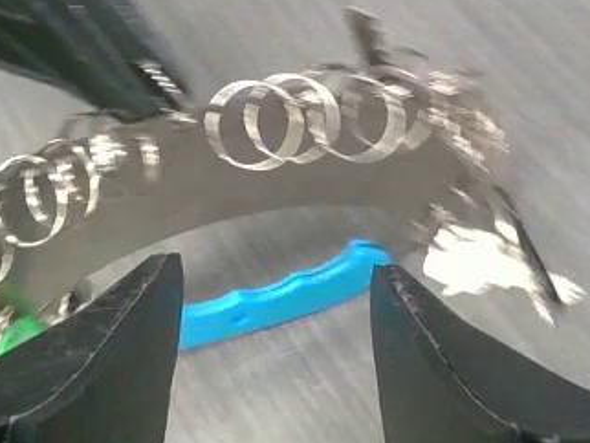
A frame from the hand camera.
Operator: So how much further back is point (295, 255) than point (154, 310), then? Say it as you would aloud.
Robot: seven inches
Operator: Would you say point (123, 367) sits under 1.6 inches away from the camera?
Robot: no
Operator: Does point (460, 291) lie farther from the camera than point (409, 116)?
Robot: yes
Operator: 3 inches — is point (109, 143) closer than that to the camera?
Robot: no
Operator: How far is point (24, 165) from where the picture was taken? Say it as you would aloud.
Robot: seven inches
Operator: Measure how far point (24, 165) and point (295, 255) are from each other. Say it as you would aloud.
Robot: five inches
